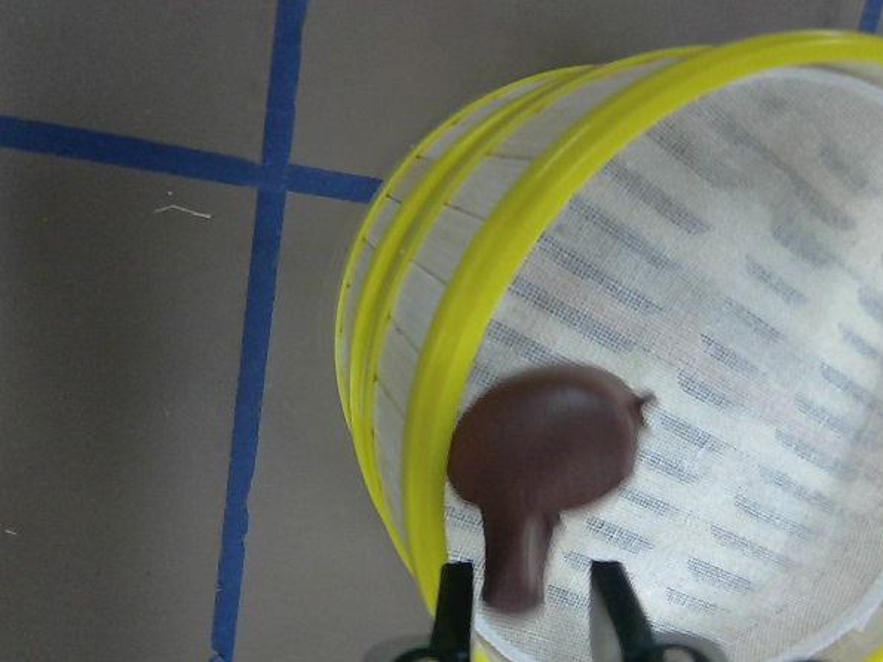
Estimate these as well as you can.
[request] Give me the in-plane correction for aiming the gripper at the dark reddish-brown bun located at x=540, y=446. Give it in cm.
[reply] 0.2 cm to the right / 3.6 cm up
[request] fingertips to the dark reddish-brown bun located at x=540, y=446, forward component along the gripper's axis only, in cm?
[reply] 0.6 cm
